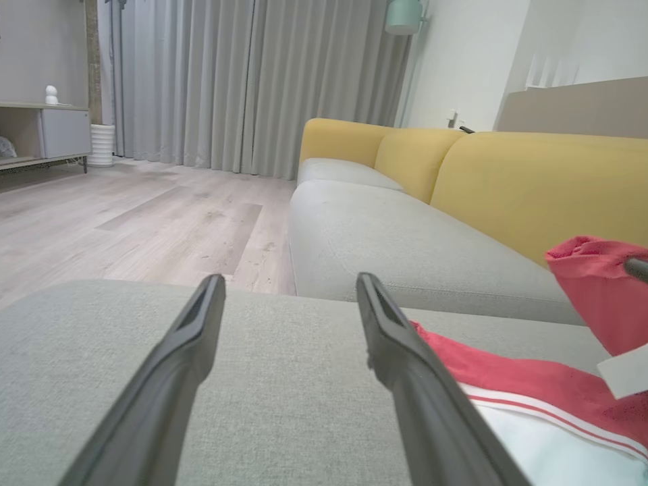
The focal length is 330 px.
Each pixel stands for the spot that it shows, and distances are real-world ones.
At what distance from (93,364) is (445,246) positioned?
71.4 cm

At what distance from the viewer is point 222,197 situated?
241.3cm

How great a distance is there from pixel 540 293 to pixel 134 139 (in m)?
3.86

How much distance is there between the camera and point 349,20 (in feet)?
10.76

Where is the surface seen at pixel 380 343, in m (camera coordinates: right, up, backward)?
(0.014, -0.025, -0.084)

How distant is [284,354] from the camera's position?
30.0 cm

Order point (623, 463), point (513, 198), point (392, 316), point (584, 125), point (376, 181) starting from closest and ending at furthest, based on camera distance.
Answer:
1. point (392, 316)
2. point (623, 463)
3. point (513, 198)
4. point (584, 125)
5. point (376, 181)

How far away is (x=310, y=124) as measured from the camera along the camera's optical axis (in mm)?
2852

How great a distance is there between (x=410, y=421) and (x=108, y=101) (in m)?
4.12

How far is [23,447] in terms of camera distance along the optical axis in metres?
0.17

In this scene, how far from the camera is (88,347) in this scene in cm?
26.7

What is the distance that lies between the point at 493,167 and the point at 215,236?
4.024 ft

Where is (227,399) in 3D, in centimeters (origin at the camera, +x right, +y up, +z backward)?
(-7.3, -11.9, -23.8)

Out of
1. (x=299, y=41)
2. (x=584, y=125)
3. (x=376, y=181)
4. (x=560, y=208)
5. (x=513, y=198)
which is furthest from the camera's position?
(x=299, y=41)

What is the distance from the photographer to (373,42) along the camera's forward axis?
11.032ft

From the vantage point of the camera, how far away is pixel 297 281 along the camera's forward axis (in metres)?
0.95

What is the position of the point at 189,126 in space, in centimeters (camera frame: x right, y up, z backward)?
(-143.5, 124.7, -341.8)

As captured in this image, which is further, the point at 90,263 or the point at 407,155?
the point at 407,155

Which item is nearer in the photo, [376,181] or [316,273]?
[316,273]

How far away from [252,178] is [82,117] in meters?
1.58

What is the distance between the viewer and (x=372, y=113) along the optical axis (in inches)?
140.76

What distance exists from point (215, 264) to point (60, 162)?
7.619ft

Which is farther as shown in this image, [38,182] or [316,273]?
[38,182]
